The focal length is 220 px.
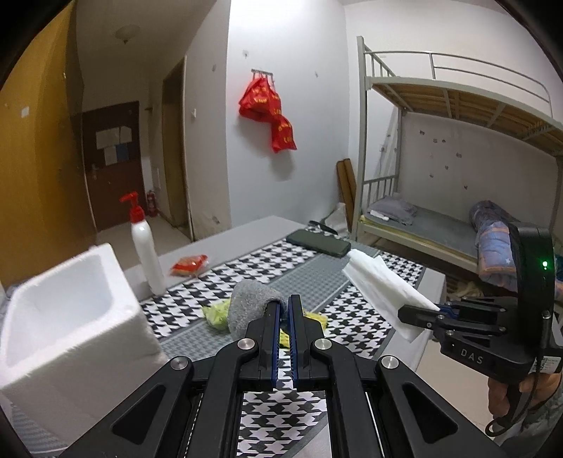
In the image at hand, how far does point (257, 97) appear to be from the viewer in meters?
1.191

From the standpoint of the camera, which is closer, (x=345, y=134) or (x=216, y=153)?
(x=216, y=153)

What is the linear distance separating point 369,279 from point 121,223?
3.992 m

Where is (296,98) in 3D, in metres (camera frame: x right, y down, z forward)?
(0.109, -1.247, 1.532)

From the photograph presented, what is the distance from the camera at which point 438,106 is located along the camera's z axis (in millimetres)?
1201

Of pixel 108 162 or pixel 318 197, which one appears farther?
pixel 108 162

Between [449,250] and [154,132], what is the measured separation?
3667 mm

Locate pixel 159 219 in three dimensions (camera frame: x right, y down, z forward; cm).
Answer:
(-198.3, -40.8, 304.9)

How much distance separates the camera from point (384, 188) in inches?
71.41

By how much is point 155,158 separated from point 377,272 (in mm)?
3443

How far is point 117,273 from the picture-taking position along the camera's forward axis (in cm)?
15.8

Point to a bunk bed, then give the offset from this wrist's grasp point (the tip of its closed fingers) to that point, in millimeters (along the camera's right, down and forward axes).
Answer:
(440, 226), offset (1283, -191, 1296)

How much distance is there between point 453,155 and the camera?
150.0cm

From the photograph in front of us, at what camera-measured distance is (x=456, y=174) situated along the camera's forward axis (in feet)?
5.030

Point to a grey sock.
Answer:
[248,307]

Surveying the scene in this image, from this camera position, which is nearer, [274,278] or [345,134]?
[274,278]

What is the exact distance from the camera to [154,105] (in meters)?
2.251

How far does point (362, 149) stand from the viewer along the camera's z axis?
50.76 inches

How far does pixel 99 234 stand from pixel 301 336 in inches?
152.81

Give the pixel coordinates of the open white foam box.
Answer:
[67,317]
